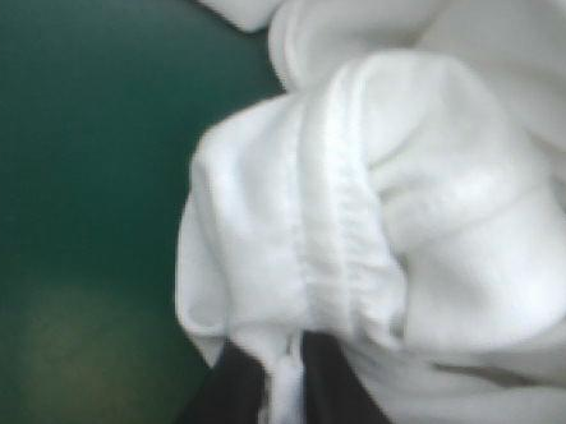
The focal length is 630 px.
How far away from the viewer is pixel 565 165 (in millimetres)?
86

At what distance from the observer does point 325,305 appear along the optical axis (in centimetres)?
8.9

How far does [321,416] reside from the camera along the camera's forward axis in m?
0.09

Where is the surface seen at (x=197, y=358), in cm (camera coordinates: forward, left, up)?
(11.4, 1.5, -2.6)

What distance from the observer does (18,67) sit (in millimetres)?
100

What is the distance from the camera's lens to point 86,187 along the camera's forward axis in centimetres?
10.5

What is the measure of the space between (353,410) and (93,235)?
52mm

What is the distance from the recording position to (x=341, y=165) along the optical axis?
83 millimetres

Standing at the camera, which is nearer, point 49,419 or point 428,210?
point 428,210

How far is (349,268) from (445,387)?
0.03 metres

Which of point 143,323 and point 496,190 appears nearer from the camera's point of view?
point 496,190

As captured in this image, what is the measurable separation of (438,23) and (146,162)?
51 millimetres

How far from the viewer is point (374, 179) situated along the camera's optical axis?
8.5 cm

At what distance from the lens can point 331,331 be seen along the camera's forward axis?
0.09 m

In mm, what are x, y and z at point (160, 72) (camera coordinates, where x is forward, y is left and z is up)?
(101, 20, 22)

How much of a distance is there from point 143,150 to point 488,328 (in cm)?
6.0

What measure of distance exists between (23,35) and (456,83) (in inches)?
2.58

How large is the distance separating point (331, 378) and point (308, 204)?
0.03 m

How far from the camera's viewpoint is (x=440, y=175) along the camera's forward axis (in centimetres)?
8.2

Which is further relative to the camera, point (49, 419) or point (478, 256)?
point (49, 419)

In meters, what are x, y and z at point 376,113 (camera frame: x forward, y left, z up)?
(0.084, -0.012, 0.013)
